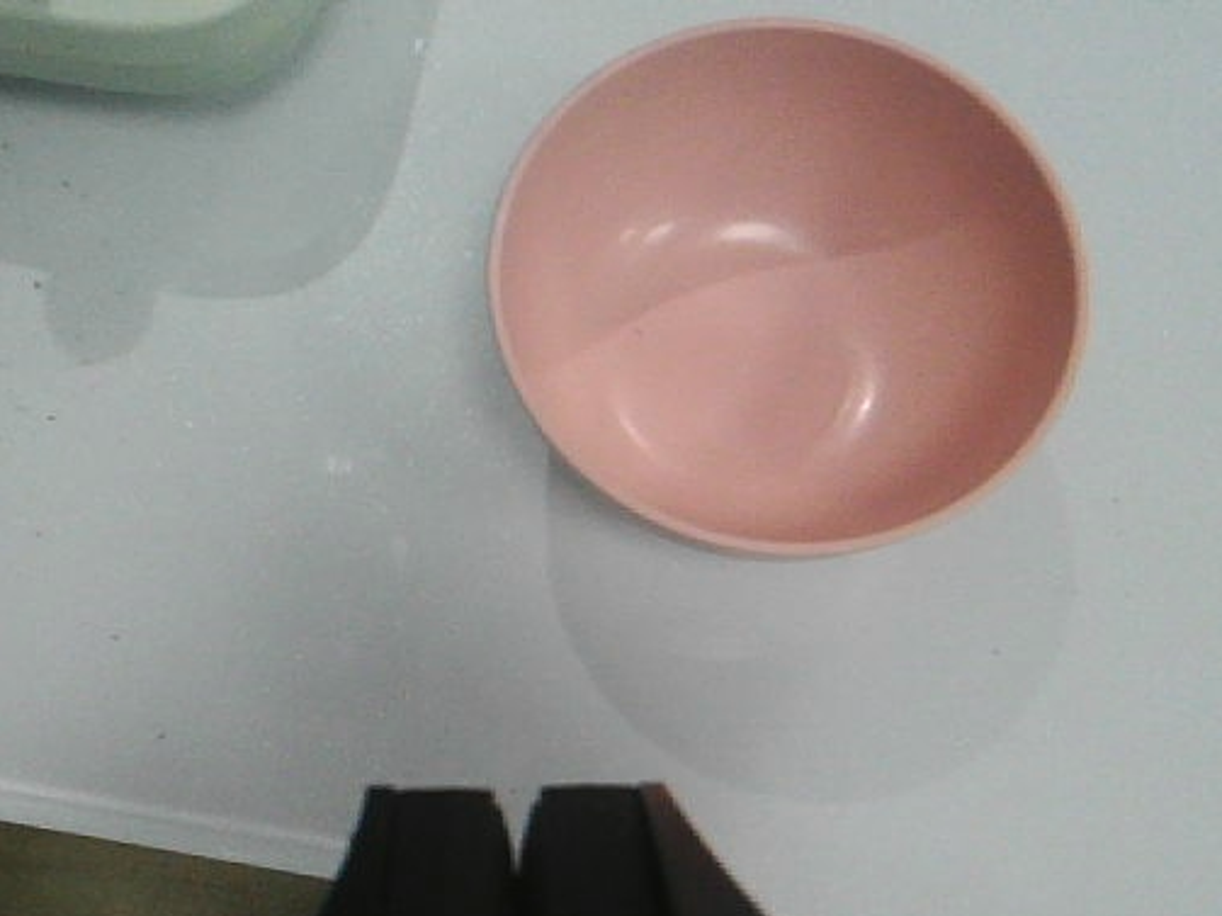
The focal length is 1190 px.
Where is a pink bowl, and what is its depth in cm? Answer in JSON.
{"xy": [785, 273], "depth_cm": 33.2}
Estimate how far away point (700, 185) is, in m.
0.326
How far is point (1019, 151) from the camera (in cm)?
28.4
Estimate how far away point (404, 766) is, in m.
0.308
